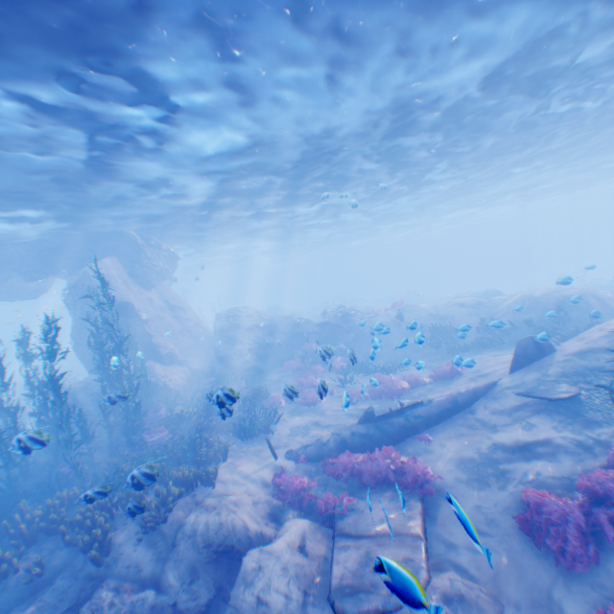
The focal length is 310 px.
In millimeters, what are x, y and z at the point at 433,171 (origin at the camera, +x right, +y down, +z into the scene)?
(9291, -9998, 22609)

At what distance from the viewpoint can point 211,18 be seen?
23.7 ft

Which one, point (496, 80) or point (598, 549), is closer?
point (598, 549)

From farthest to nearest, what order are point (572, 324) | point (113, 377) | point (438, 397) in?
1. point (572, 324)
2. point (113, 377)
3. point (438, 397)

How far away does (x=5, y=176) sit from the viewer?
40.3ft

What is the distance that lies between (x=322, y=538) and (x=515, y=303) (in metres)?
17.8

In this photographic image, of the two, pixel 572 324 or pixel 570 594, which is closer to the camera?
pixel 570 594

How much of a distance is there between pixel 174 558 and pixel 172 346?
49.9 feet

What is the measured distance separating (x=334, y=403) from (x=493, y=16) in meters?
15.6

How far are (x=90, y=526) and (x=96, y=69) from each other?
39.6 feet

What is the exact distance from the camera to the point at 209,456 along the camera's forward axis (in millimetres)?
11625

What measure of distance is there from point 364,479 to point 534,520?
4178mm

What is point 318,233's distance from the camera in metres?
40.4

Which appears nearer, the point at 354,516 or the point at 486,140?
the point at 354,516

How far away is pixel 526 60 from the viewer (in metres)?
11.2

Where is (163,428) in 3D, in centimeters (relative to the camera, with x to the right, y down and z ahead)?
(-594, 503, 1272)

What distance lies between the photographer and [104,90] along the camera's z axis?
28.9ft

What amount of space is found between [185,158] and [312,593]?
51.0 ft

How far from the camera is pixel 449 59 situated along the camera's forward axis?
1032 cm

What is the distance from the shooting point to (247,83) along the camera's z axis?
966 cm

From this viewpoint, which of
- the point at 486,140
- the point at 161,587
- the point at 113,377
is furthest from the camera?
the point at 486,140

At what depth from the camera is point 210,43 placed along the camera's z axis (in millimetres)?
7914

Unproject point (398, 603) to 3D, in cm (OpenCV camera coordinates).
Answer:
(145, 470, 486)
